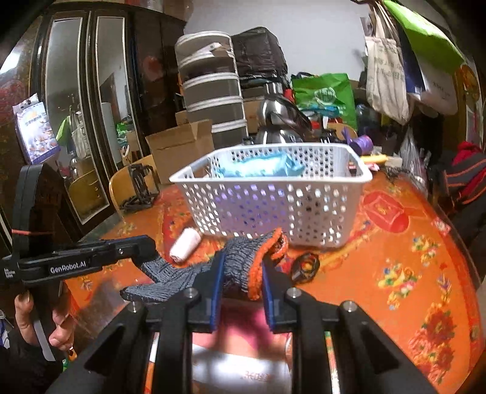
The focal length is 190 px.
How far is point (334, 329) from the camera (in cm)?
6.2
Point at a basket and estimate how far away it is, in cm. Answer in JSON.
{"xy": [273, 209], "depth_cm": 24.6}
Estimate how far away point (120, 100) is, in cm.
170.6
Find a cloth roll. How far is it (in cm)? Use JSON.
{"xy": [184, 245], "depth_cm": 29.4}
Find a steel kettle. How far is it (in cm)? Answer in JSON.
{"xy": [278, 124], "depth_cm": 46.3}
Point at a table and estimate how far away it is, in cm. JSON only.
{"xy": [395, 273], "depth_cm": 18.6}
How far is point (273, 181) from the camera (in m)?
0.217
